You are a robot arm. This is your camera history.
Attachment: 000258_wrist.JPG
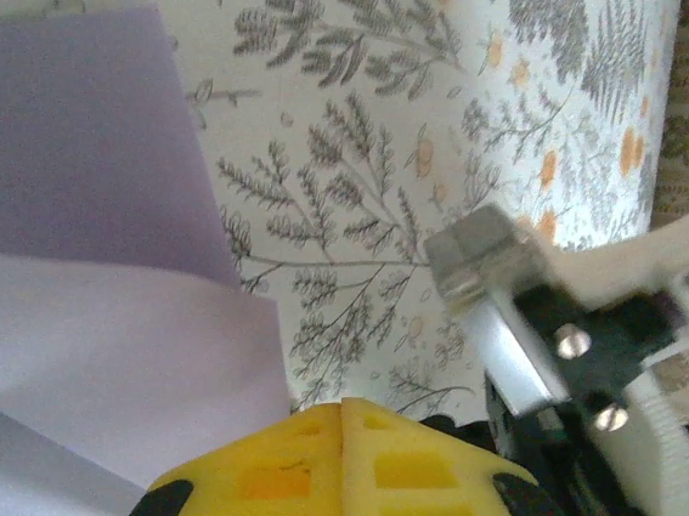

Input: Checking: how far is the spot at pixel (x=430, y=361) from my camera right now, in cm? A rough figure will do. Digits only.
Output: 21
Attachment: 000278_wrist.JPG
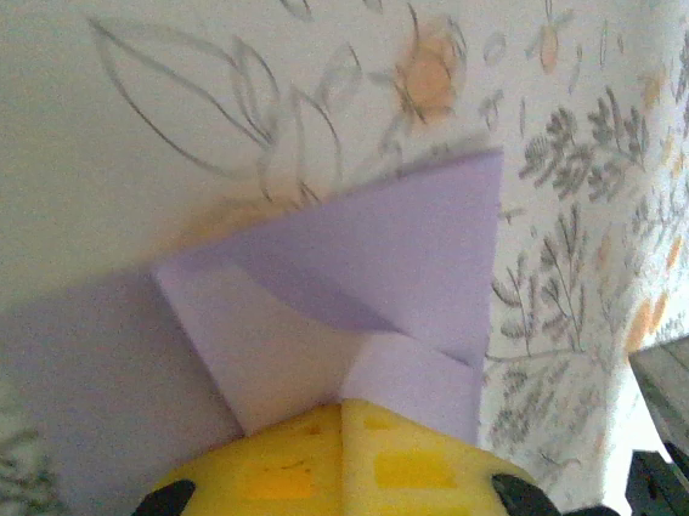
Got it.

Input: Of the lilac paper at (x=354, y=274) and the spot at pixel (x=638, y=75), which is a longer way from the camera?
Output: spot at pixel (x=638, y=75)
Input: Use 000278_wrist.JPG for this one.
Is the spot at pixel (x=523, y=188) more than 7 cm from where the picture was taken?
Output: yes
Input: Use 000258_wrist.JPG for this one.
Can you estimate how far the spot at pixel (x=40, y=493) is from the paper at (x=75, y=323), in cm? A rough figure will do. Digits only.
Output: 4
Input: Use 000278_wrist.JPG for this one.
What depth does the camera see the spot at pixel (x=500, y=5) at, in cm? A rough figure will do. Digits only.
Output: 10
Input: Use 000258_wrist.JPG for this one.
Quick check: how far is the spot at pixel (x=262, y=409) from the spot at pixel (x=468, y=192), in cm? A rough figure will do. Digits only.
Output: 13
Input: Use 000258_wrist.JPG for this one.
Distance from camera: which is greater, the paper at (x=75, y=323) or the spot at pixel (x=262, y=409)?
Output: spot at pixel (x=262, y=409)
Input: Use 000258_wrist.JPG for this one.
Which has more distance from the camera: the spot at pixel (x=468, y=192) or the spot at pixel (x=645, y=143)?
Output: spot at pixel (x=645, y=143)
